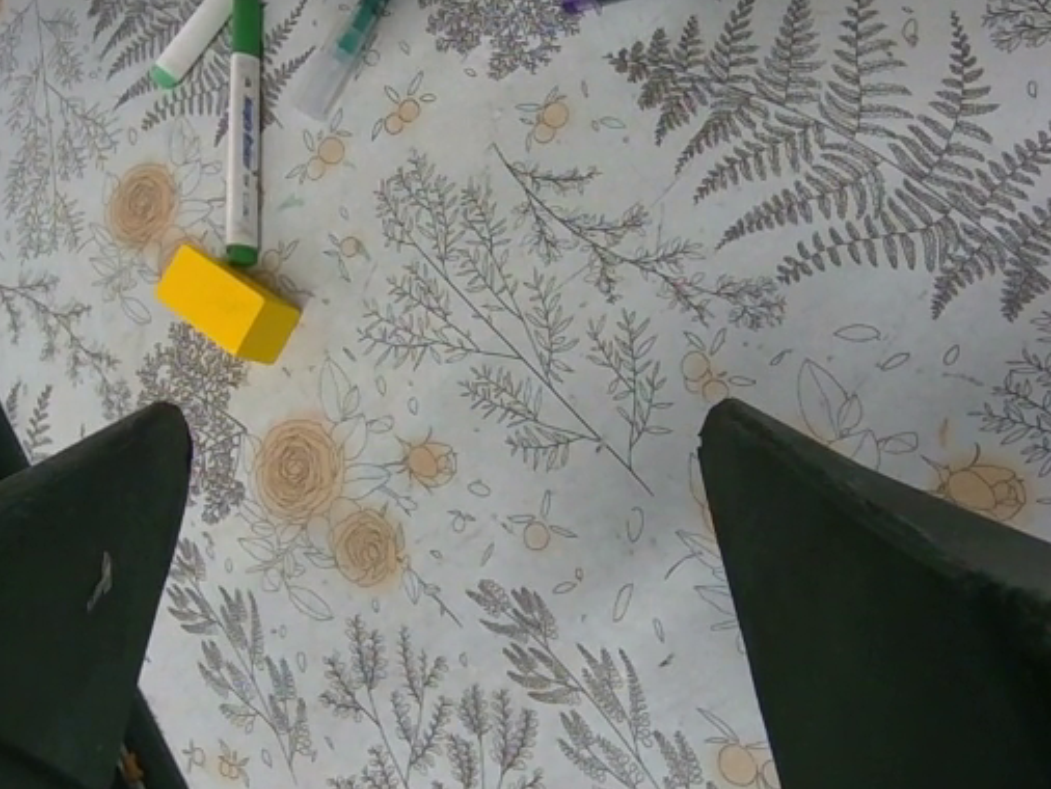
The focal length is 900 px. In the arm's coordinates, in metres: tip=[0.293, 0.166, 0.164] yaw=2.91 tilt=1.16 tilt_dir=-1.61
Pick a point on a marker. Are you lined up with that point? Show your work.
Marker: at (248, 221)
Going straight down, the gripper lands at: (649, 473)
Gap right in the image ≈ -0.156 m
Gap up in the image ≈ 0.106 m
Image right, in the arm's axes = (cos(yaw), sin(yaw)) = (cos(2.91), sin(2.91)) = (-0.973, 0.230)
Image up, in the arm's axes = (-sin(yaw), cos(yaw)) = (-0.230, -0.973)
Move = gap right · image right + gap up · image up = -0.156 · (-0.973, 0.230) + 0.106 · (-0.230, -0.973) = (0.127, -0.139) m
New position = tip + move = (0.293, 0.166) + (0.127, -0.139) = (0.420, 0.027) m
Distance to move = √(0.127² + (-0.139)²) = 0.188 m
Lined up (within 0.02 m)? 0.188 ≥ 0.02, so no
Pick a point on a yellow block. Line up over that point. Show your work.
Yellow block: at (223, 304)
Going straight down, the gripper lands at: (649, 473)
Gap right in the image ≈ -0.152 m
Gap up in the image ≈ 0.067 m
Image right, in the arm's axes = (cos(yaw), sin(yaw)) = (cos(2.91), sin(2.91)) = (-0.973, 0.230)
Image up, in the arm's axes = (-sin(yaw), cos(yaw)) = (-0.230, -0.973)
Move = gap right · image right + gap up · image up = -0.152 · (-0.973, 0.230) + 0.067 · (-0.230, -0.973) = (0.132, -0.100) m
New position = tip + move = (0.293, 0.166) + (0.132, -0.100) = (0.425, 0.066) m
Distance to move = √(0.132² + (-0.100)²) = 0.166 m
Lined up to begin with (within 0.02 m)? 0.166 ≥ 0.02, so no
